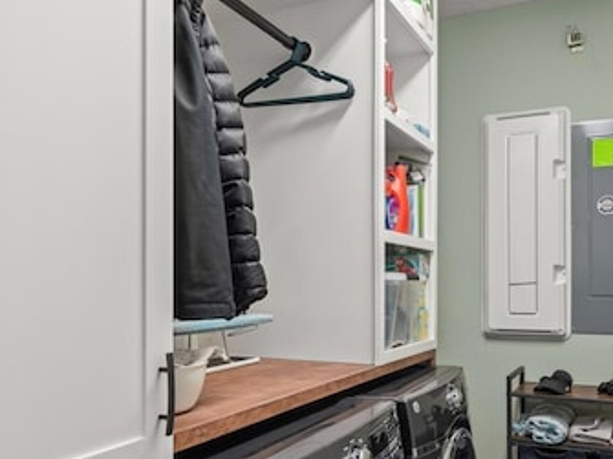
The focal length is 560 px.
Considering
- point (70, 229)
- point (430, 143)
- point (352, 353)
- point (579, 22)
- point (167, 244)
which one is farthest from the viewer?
point (579, 22)

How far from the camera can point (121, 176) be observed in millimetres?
915

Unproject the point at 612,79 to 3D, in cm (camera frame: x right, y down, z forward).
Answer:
(147, -72, 256)

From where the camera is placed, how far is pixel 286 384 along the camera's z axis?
1393 mm

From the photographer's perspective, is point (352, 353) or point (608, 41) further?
point (608, 41)

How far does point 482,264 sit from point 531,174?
511 mm

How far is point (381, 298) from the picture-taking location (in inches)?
67.9

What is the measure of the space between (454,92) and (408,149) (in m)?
0.87

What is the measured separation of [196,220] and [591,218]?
215 cm

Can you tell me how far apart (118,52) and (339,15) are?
1.14 metres

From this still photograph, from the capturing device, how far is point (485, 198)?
280cm

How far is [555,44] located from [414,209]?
1.28m

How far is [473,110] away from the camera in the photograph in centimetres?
291

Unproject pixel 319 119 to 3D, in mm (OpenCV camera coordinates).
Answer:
(53, -353, 1883)

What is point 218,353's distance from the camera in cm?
166

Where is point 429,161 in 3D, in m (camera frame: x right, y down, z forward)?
(0.52, -0.28, 2.31)

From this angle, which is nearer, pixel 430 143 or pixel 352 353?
pixel 352 353

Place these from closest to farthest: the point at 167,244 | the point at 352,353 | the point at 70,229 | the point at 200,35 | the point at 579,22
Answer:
the point at 70,229 < the point at 167,244 < the point at 200,35 < the point at 352,353 < the point at 579,22

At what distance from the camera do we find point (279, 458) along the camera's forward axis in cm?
101

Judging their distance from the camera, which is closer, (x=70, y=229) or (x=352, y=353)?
(x=70, y=229)

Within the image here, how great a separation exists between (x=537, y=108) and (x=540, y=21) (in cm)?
44

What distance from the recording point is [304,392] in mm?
1321

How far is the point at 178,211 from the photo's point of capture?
3.51 feet
